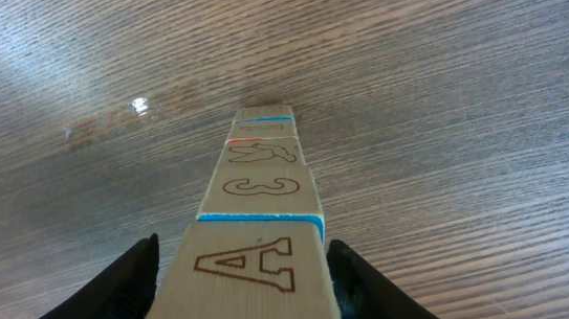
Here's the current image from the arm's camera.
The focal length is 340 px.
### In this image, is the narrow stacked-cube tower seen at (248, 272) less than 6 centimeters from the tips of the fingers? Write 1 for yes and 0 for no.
1

